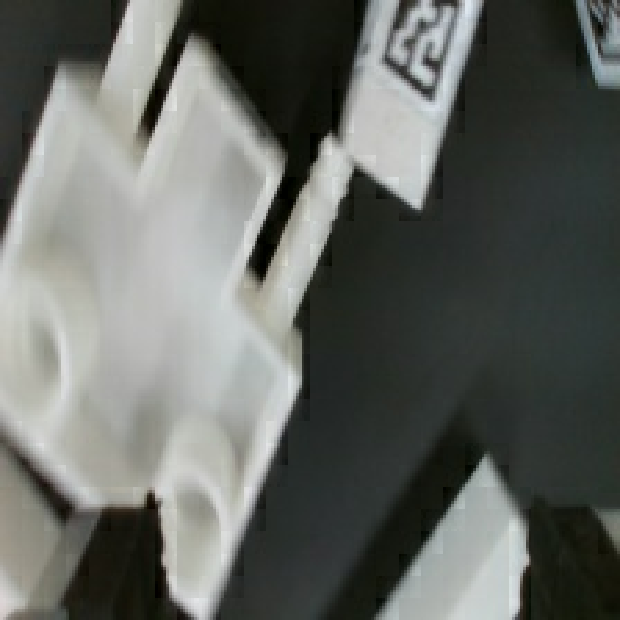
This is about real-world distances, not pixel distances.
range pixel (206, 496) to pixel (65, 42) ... 4.7 inches
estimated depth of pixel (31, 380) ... 6.9 inches
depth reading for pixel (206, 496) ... 7.7 inches
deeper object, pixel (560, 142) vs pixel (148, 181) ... pixel (560, 142)
